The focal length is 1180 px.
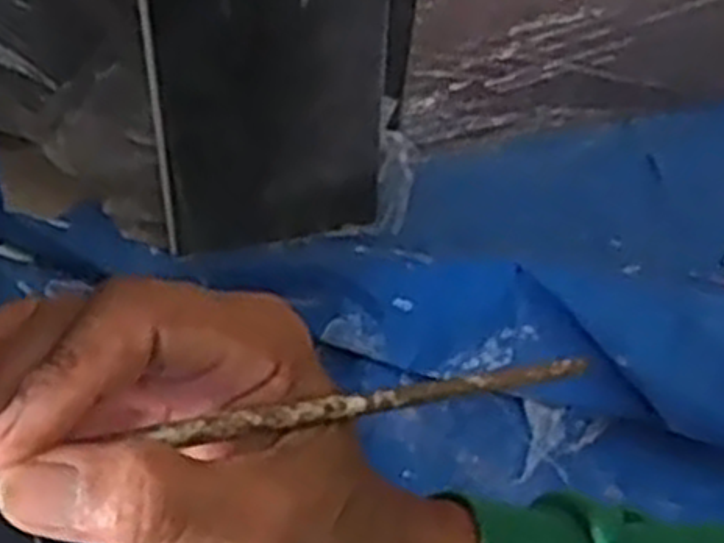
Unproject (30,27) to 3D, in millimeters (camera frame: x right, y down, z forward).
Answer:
(-256, -187, 905)

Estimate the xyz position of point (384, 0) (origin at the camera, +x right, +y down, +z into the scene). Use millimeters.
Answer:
(15, -202, 907)

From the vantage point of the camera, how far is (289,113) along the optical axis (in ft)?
3.113

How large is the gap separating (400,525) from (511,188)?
748 millimetres

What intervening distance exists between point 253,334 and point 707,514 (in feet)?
2.318

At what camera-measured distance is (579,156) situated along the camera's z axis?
43.17 inches

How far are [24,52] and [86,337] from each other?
711mm

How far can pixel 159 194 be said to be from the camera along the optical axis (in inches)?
38.93

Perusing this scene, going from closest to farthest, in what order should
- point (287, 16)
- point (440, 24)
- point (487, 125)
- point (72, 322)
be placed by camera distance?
point (72, 322), point (287, 16), point (440, 24), point (487, 125)

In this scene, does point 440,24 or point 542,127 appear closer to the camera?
point 440,24

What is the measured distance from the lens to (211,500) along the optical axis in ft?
0.876

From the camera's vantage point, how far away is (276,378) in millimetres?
297

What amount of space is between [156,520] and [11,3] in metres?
0.714

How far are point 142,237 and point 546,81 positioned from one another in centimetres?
38.4

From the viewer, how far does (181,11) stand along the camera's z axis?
33.77 inches

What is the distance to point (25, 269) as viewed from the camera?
991mm

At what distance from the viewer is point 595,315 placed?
907 mm

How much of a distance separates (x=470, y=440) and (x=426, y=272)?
13.9 centimetres

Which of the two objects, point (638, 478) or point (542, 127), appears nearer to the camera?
point (638, 478)

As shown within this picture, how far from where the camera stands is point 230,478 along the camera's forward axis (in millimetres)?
274

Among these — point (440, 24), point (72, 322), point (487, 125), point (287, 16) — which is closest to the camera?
point (72, 322)

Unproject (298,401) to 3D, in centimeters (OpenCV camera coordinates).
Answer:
(-1.6, 3.3, 29.9)

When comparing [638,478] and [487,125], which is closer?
[638,478]
